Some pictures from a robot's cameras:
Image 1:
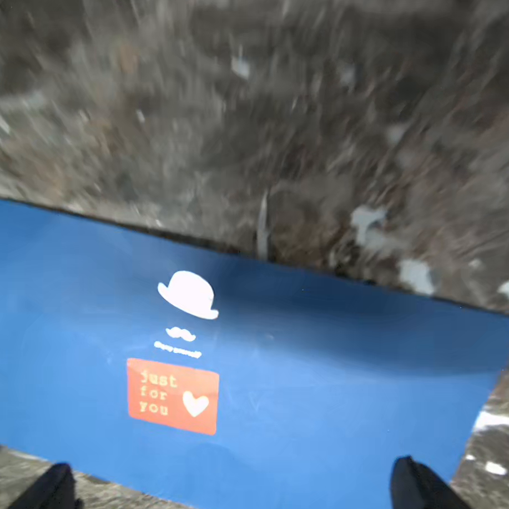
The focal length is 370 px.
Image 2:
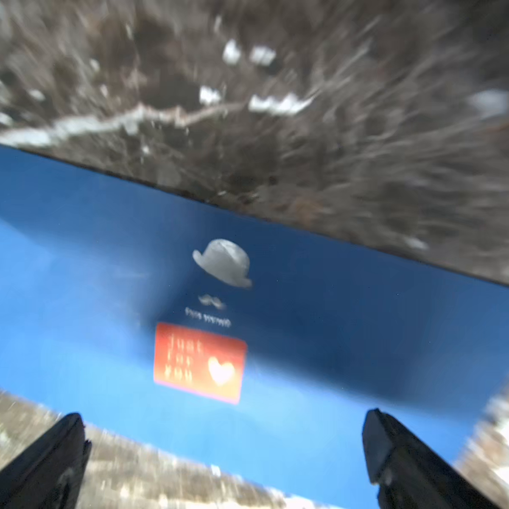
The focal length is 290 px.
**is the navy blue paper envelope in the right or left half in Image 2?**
left

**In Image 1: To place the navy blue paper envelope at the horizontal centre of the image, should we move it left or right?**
left

